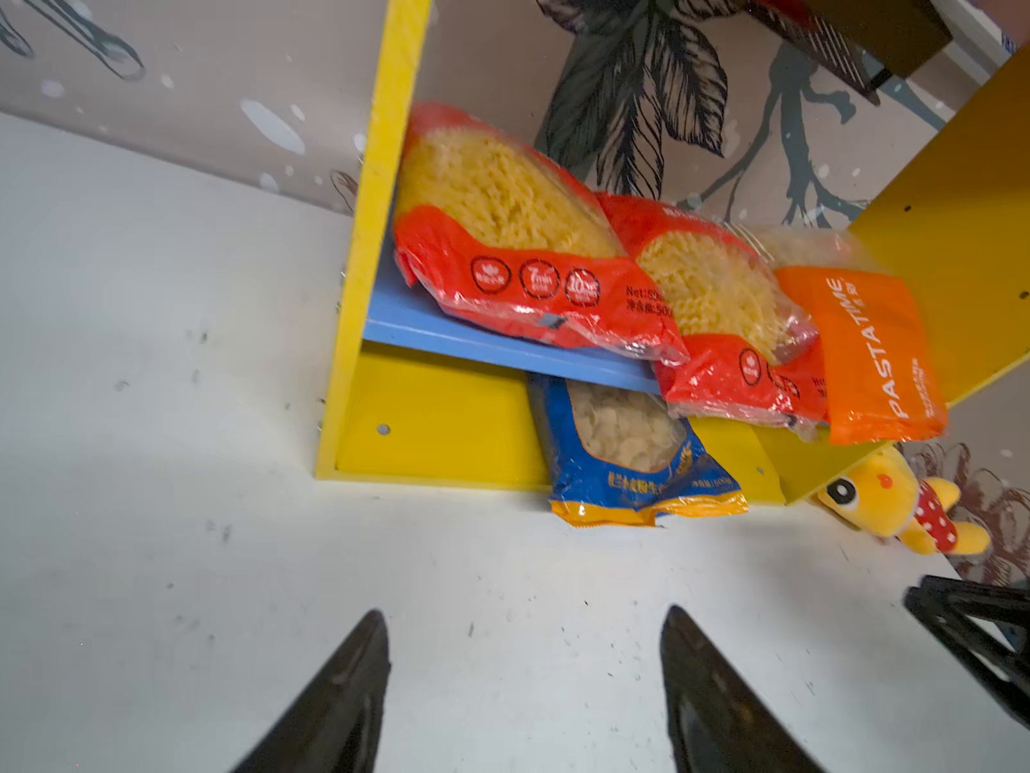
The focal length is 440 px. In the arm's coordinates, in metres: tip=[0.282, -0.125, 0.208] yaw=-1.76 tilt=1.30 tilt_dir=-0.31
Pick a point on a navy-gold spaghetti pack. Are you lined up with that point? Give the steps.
Navy-gold spaghetti pack: pixel (634, 468)
Spot straight below the gripper: (357, 765)
Error right in the picture ~ 0.172 m
Error up in the picture ~ 0.182 m
Picture right, in the arm's axes = (cos(yaw), sin(yaw)) = (cos(-1.76), sin(-1.76)) = (-0.188, -0.982)
Picture up, in the arm's axes = (-sin(yaw), cos(yaw)) = (0.982, -0.188)
Move = error right * picture right + error up * picture up = 0.172 * (-0.188, -0.982) + 0.182 * (0.982, -0.188) = (0.146, -0.203) m
New position = tip + move = (0.282, -0.125) + (0.146, -0.203) = (0.428, -0.328) m
Length of the move = sqrt(0.146**2 + (-0.203)**2) = 0.250 m
Lined up (within 0.02 m)? 0.250 >= 0.02, so no
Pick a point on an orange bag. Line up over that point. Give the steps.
Orange bag: pixel (887, 404)
Spot straight below the gripper: (357, 765)
Error right in the picture ~ 0.315 m
Error up in the picture ~ 0.193 m
Picture right, in the arm's axes = (cos(yaw), sin(yaw)) = (cos(-1.76), sin(-1.76)) = (-0.188, -0.982)
Picture up, in the arm's axes = (-sin(yaw), cos(yaw)) = (0.982, -0.188)
Move = error right * picture right + error up * picture up = 0.315 * (-0.188, -0.982) + 0.193 * (0.982, -0.188) = (0.130, -0.346) m
New position = tip + move = (0.282, -0.125) + (0.130, -0.346) = (0.412, -0.471) m
Length of the move = sqrt(0.130**2 + (-0.346)**2) = 0.370 m
Already lined up (within 0.02 m)? 0.370 >= 0.02, so no
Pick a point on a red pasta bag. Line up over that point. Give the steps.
Red pasta bag: pixel (509, 245)
Spot straight below the gripper: (357, 765)
Error right in the picture ~ 0.001 m
Error up in the picture ~ 0.181 m
Picture right, in the arm's axes = (cos(yaw), sin(yaw)) = (cos(-1.76), sin(-1.76)) = (-0.188, -0.982)
Picture up, in the arm's axes = (-sin(yaw), cos(yaw)) = (0.982, -0.188)
Move = error right * picture right + error up * picture up = 0.001 * (-0.188, -0.982) + 0.181 * (0.982, -0.188) = (0.178, -0.035) m
New position = tip + move = (0.282, -0.125) + (0.178, -0.035) = (0.460, -0.160) m
Length of the move = sqrt(0.178**2 + (-0.035)**2) = 0.181 m
Already lined up (within 0.02 m)? 0.181 >= 0.02, so no
